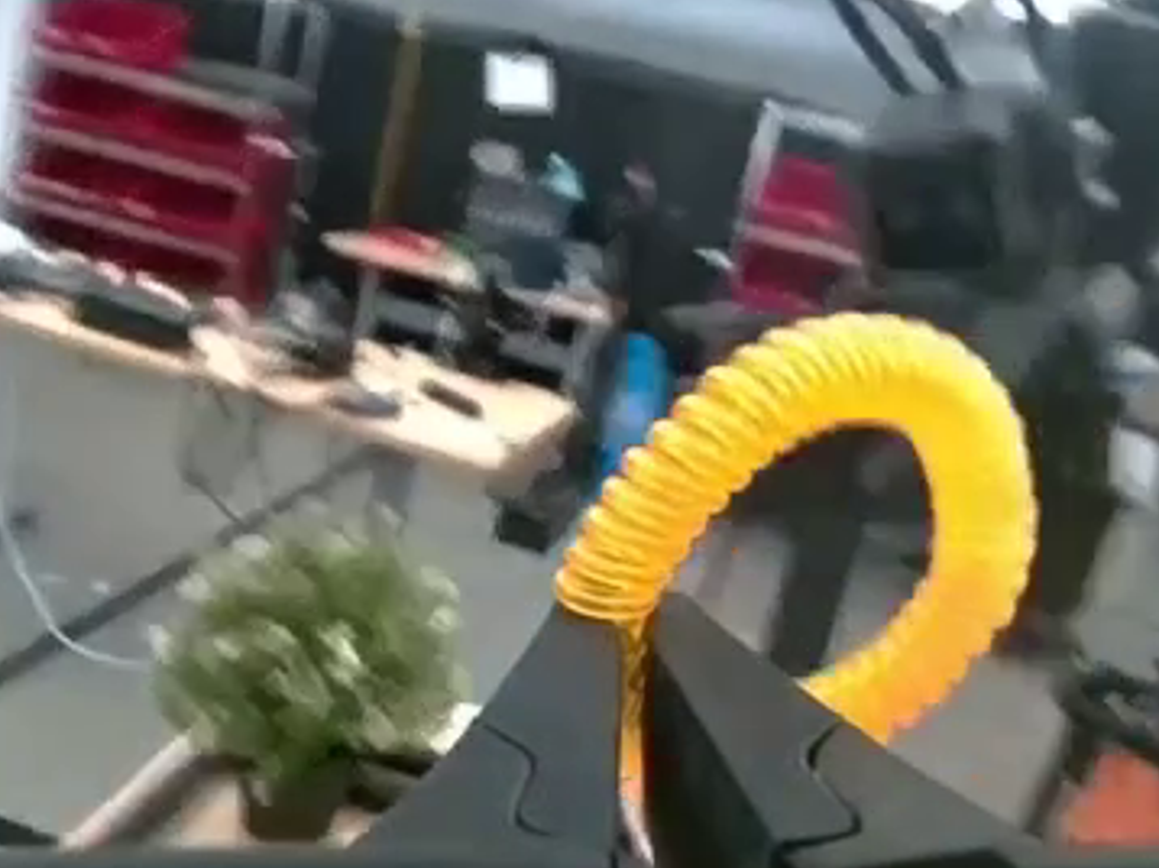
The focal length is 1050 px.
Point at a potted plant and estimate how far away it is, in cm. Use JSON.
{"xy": [305, 662], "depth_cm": 61.2}
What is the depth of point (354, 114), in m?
5.260
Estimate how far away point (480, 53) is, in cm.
515.6
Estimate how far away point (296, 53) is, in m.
5.136
